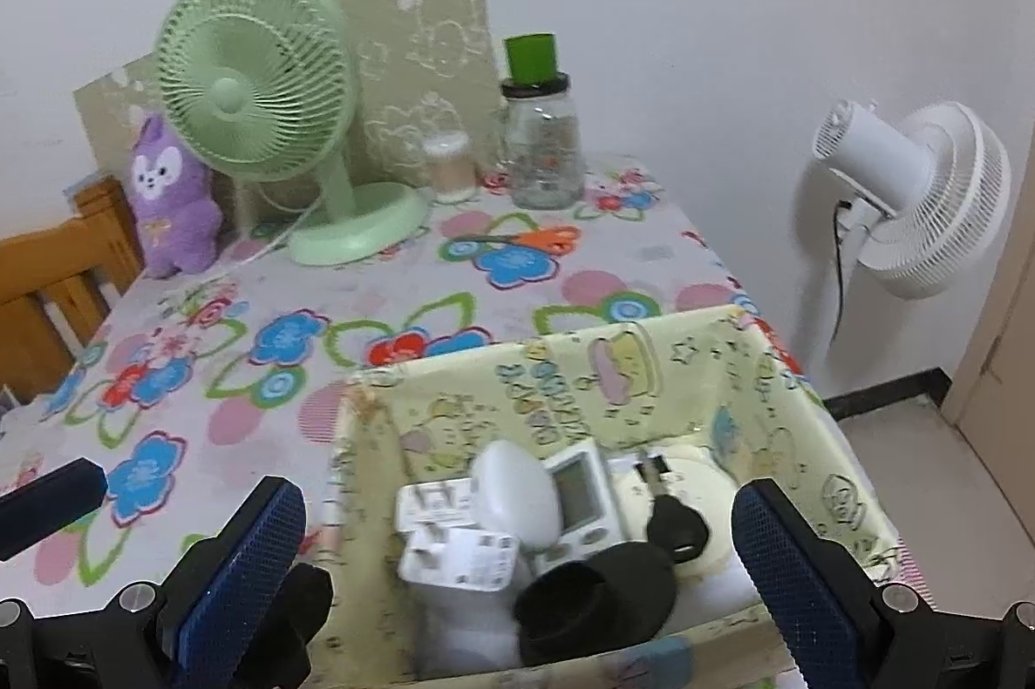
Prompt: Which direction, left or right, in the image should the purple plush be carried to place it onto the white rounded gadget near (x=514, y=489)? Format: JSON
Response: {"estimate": "right"}

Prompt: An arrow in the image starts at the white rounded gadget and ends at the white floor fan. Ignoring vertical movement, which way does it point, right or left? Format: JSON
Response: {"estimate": "right"}

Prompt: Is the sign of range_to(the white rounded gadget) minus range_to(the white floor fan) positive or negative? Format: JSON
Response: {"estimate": "negative"}

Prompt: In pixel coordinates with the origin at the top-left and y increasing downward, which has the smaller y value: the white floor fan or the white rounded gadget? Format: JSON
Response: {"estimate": "the white floor fan"}

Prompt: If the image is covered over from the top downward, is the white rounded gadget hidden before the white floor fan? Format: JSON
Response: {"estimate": "no"}

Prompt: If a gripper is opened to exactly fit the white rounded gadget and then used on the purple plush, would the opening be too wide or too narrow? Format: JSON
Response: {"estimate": "too narrow"}

